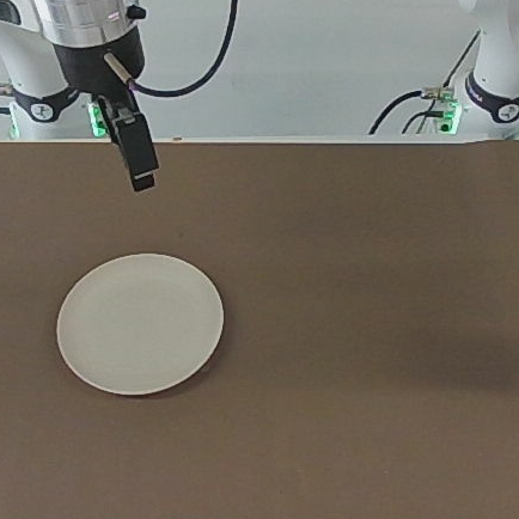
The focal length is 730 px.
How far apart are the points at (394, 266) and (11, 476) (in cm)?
60.2
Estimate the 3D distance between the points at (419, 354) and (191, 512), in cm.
37.2
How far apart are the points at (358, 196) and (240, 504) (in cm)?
53.2
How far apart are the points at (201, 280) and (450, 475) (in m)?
0.429
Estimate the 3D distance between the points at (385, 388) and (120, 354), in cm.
36.1
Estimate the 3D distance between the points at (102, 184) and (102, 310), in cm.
25.0
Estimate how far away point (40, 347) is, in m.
1.009
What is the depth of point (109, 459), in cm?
91.9
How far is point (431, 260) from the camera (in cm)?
110.9
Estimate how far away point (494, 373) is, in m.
0.999
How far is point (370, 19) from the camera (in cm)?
177.8
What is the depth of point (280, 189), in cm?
119.0
